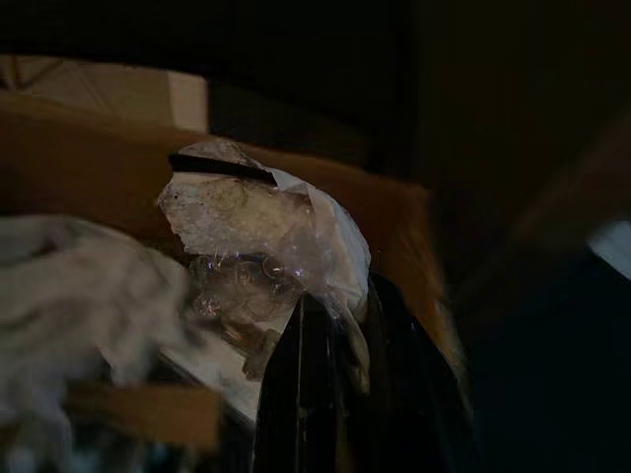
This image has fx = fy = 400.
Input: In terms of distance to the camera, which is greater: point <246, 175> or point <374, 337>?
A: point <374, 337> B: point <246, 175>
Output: B
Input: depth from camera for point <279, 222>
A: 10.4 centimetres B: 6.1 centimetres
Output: A
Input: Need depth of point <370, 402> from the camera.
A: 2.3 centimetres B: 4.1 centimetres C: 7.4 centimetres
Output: C
